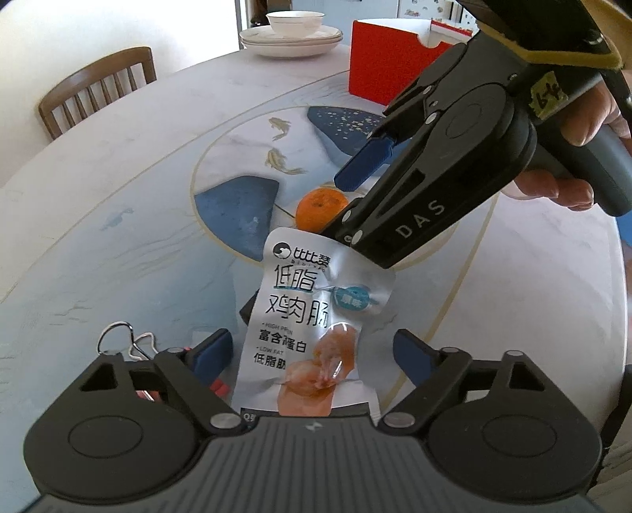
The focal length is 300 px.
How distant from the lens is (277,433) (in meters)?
0.06

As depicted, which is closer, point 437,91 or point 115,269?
point 437,91

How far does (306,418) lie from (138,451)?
0.04m

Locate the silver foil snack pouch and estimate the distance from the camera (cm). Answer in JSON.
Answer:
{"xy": [312, 327], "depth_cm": 14.1}

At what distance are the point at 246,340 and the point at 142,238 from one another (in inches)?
5.28

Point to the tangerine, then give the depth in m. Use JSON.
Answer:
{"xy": [320, 213], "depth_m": 0.181}

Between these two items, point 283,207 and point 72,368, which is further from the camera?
point 283,207

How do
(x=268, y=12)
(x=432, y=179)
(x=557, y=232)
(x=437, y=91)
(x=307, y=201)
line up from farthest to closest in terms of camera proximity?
(x=268, y=12)
(x=557, y=232)
(x=307, y=201)
(x=437, y=91)
(x=432, y=179)

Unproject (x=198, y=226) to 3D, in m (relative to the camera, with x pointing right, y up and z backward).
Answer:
(-0.087, 0.028, -0.211)

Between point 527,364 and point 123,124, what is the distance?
48.6cm

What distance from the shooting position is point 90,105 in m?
0.72

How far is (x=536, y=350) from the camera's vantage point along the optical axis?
0.505 ft

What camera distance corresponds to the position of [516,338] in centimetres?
16.0

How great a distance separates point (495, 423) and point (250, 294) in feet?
0.50

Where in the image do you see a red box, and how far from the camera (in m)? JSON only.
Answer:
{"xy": [391, 67], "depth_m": 0.290}

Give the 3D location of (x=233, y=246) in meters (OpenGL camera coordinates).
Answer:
(-0.055, 0.011, -0.200)

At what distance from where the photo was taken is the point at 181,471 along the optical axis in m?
0.04

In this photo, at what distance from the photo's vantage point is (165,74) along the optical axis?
91.8 centimetres

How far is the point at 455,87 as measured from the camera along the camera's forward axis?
0.10 m

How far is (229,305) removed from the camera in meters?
0.17

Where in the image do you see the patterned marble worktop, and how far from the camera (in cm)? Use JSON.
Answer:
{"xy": [118, 177], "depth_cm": 25.2}
